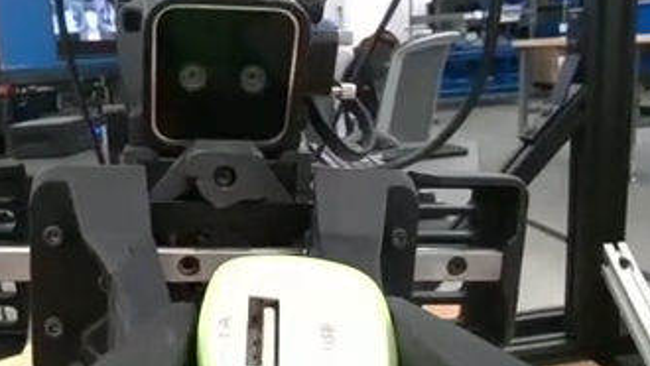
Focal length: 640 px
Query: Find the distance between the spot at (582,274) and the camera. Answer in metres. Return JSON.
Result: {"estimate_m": 0.571}
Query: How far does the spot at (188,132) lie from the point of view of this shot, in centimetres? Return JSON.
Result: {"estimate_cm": 19.9}
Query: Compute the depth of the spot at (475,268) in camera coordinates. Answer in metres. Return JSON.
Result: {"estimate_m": 0.202}
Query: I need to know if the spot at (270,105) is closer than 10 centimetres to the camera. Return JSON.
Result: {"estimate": false}
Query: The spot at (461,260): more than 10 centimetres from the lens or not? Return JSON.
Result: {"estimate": true}
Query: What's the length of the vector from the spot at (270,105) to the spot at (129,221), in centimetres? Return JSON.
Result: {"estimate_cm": 6.9}
